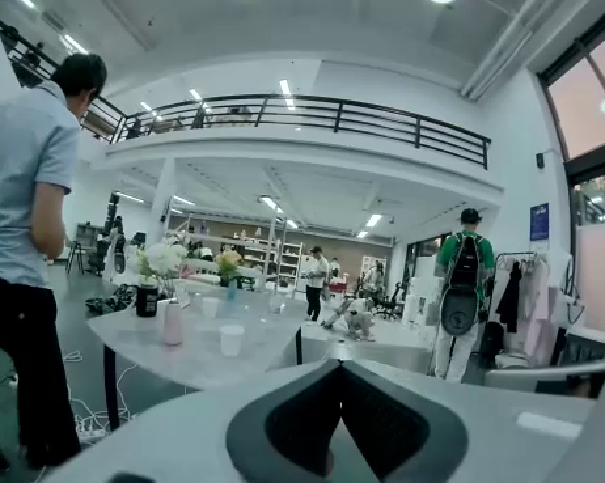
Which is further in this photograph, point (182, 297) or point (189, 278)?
point (189, 278)

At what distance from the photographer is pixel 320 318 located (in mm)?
4047

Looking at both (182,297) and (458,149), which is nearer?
(182,297)

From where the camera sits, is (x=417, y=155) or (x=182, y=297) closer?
(x=182, y=297)

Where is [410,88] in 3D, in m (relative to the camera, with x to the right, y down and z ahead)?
(1.795, -2.866, 2.811)

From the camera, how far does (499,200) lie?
2.081 metres

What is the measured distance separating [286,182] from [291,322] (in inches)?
146.09

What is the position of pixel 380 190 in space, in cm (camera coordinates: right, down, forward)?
(146.2, -101.4, 357.5)

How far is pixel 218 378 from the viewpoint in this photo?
1.289 feet

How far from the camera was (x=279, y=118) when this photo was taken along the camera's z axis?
307.7 cm

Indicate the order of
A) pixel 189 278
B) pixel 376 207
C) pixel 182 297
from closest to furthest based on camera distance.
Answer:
1. pixel 182 297
2. pixel 189 278
3. pixel 376 207

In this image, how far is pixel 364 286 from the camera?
4.861m

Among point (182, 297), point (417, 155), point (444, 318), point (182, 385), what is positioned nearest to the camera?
point (182, 385)

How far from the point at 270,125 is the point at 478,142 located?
11.564ft

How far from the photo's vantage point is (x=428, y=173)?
233.7 cm

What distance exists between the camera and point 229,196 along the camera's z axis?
5.116 meters

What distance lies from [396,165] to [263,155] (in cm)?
185.7

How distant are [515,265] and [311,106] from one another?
12.623 ft

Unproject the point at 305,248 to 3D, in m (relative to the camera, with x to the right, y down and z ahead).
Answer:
(0.087, 0.183, 5.668)

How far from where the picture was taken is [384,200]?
3.960 metres

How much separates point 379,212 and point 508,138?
10.018ft

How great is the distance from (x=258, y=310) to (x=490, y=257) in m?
1.884

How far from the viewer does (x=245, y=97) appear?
10.601ft
